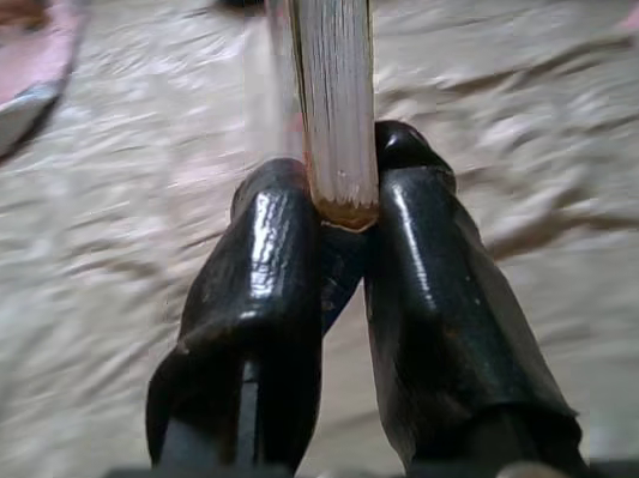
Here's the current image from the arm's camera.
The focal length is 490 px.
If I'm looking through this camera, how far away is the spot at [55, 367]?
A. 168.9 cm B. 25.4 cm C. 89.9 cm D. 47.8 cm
D
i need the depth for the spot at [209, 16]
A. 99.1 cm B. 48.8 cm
A
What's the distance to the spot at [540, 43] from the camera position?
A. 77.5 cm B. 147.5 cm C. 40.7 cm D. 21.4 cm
A
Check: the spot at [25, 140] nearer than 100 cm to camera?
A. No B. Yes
B
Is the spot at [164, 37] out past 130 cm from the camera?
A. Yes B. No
B
